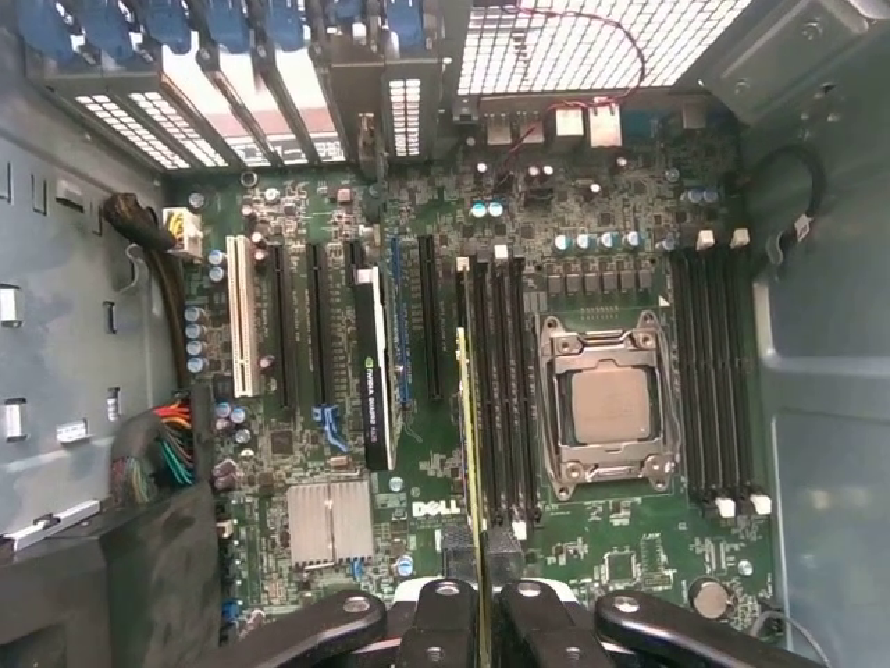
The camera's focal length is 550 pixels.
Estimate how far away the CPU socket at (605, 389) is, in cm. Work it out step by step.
True span ≈ 8.4 cm
Edge pixels: (600, 331), (614, 480)
Span in pixels = sqrt((614 - 600)^2 + (480 - 331)^2) = 150 px
Distance = focal length * true span / span in pixels = 550 * 8.4 / 150 = 30.8 cm
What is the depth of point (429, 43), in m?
0.202
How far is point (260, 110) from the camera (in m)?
0.237
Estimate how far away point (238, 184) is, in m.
0.306
